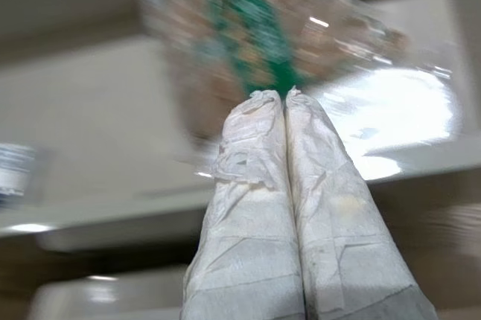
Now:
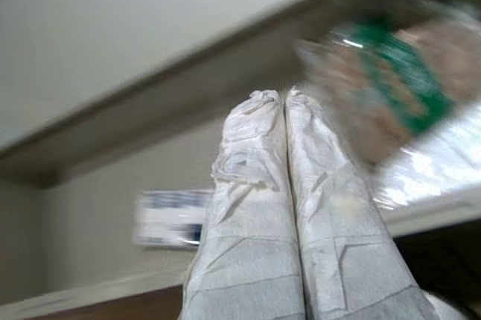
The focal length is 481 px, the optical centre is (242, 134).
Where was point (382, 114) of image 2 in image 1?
[222, 75]
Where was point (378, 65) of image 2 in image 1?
[227, 15]
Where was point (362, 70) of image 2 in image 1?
[208, 18]
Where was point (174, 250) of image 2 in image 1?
out of view
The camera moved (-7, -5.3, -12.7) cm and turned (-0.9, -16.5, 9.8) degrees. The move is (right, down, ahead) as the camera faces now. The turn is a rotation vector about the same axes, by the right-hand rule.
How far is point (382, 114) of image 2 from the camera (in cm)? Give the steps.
Same point in image 1: (222, 75)
Lens distortion: small
Corrected for the turn = (222, 75) rotated by (0.9, 16.5, -9.8) degrees = (351, 58)
Parallax in y = 58 - 114 = -56 px
Pixels from centre = 58 - 134 = -76 px
Depth = (focal length * move down - pixels from centre * move ahead) / parallax = (481 * (-5.3) - (-76) * (-12.7)) / (-56) = (-2549.3 - 965.2) / (-56) = -3514.5 / (-56) = 62.8 cm
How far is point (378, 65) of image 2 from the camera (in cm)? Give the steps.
Same point in image 1: (227, 15)
Lens distortion: small
Corrected for the turn = (227, 15) rotated by (0.9, 16.5, -9.8) degrees = (346, -4)
Parallax in y = -4 - 65 = -69 px
Pixels from centre = -4 - 134 = -138 px
Depth = (focal length * move down - pixels from centre * move ahead) / parallax = (481 * (-5.3) - (-138) * (-12.7)) / (-69) = (-2549.3 - 1752.6) / (-69) = -4301.9 / (-69) = 62.3 cm
